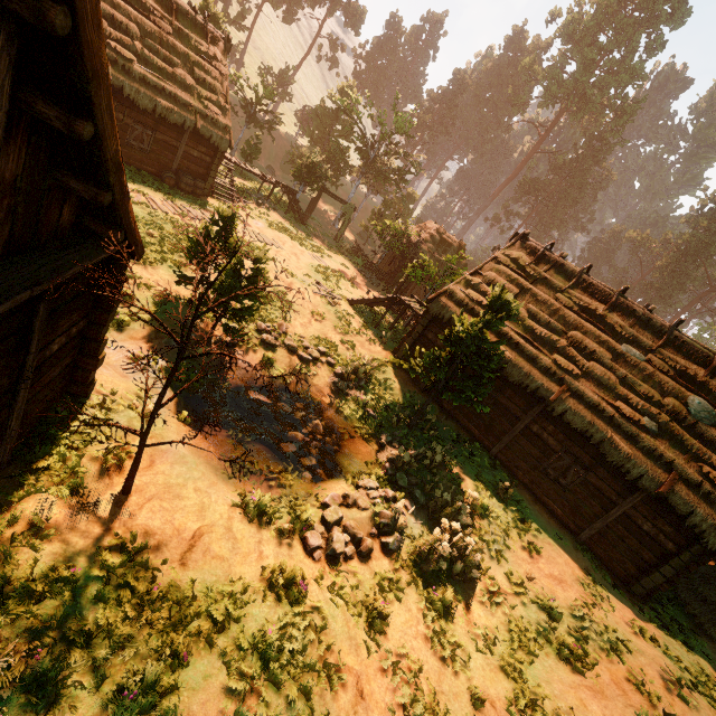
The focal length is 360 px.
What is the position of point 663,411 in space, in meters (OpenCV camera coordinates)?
(10.75, 1.87, 12.58)

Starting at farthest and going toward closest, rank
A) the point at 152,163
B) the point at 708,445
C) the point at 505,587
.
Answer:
the point at 152,163, the point at 708,445, the point at 505,587

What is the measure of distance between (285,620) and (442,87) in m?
73.2

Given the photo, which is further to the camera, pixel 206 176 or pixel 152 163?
pixel 206 176

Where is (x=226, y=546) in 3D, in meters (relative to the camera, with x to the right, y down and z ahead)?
(-2.54, 3.64, 6.92)

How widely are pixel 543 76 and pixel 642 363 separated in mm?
59632

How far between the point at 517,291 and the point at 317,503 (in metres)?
12.1

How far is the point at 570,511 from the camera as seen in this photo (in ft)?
42.8

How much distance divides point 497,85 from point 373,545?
3085 inches

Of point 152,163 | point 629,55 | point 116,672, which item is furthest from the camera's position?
point 629,55

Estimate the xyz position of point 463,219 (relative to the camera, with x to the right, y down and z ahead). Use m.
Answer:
(21.85, -28.56, 74.00)

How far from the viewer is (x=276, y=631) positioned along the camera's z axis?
580 cm

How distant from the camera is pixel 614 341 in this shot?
14.0 metres

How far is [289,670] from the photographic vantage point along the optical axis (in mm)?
5562

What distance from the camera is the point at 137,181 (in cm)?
1720

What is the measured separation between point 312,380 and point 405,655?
349 inches

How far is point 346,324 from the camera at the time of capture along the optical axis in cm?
1781

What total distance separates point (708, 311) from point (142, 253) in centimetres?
8846

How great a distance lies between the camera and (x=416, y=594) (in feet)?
27.8

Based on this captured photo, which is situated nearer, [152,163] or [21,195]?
[21,195]

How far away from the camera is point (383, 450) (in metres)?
12.8

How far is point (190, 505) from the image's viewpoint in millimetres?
7203
